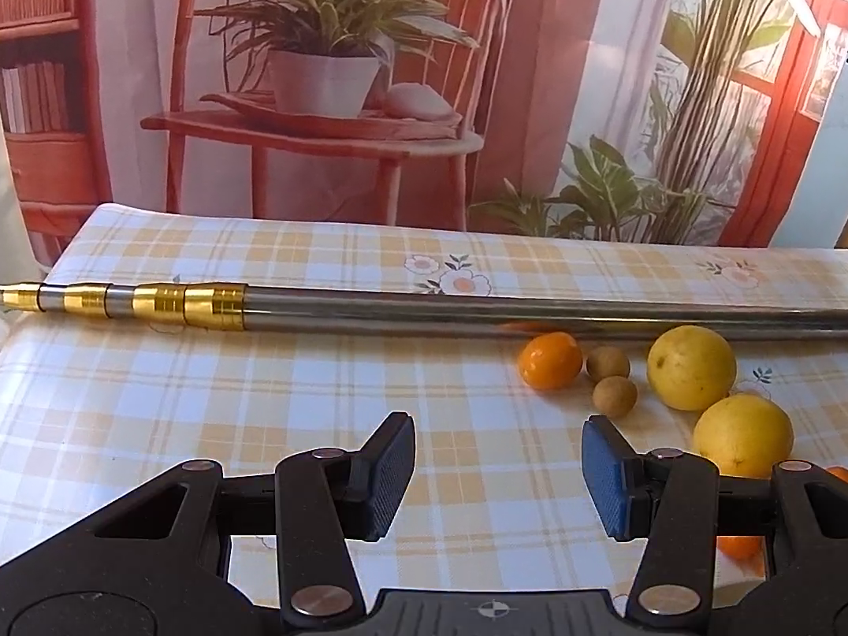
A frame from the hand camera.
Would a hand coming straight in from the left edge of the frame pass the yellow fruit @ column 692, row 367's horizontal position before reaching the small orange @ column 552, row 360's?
no
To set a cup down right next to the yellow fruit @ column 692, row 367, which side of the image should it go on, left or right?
right
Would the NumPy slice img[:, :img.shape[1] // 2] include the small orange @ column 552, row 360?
no
